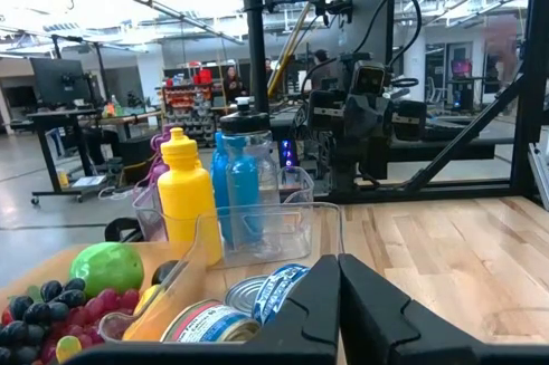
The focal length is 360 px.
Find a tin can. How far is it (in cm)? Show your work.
Position in the image: (208, 323)
Opposite edges: (172, 321), (252, 319)
Size in pixels = √((252 − 172)² + (321 − 319)²) = 80 px
True size ≈ 6.0 cm
Depth = focal length × true size / size in pixels = 360 × 6.0 / 80 = 27.0 cm
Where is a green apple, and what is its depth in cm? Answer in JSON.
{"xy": [106, 263], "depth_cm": 41.0}
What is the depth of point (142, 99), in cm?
522.0
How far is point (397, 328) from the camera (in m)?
0.063
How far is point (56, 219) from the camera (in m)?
3.546
